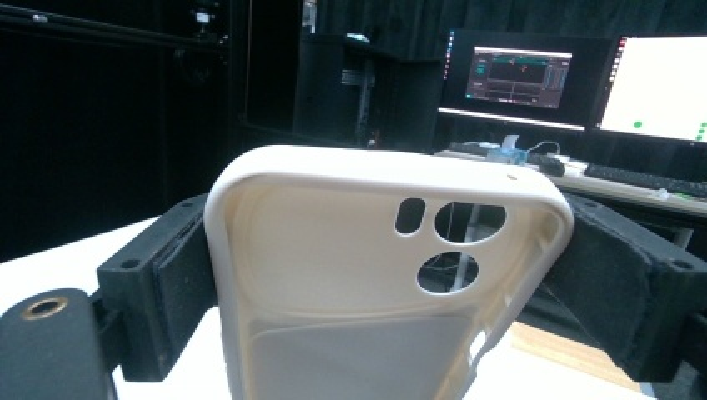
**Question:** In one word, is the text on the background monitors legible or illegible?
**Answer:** Illegible

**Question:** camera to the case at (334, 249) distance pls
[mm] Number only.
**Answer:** 84

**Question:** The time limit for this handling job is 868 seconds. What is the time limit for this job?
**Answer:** The time limit is 868 seconds.

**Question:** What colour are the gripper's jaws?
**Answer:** Black

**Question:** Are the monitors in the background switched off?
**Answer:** No, the monitors are lit up.

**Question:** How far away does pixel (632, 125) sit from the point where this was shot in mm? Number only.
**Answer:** 1356

